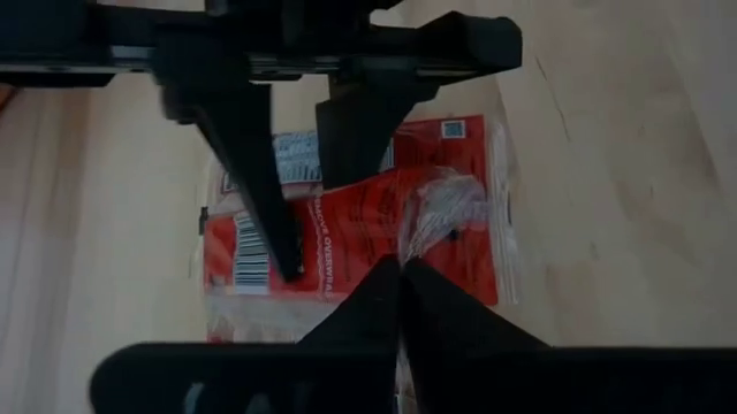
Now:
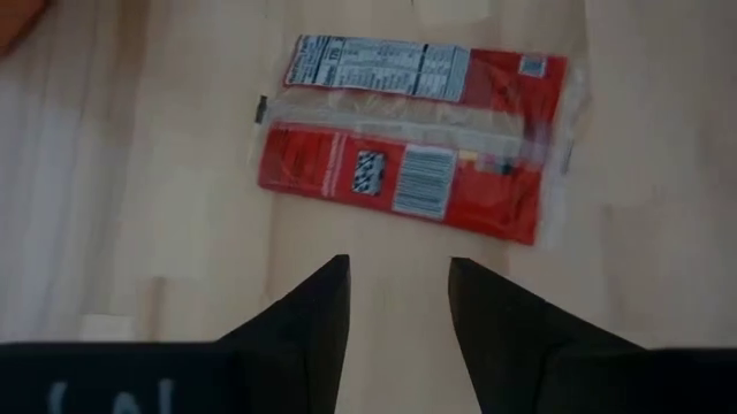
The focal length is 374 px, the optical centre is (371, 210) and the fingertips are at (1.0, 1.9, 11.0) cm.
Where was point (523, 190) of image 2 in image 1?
[474, 251]
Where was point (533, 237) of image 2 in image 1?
[496, 294]
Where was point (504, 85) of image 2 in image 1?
[432, 153]
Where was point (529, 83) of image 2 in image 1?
[454, 145]
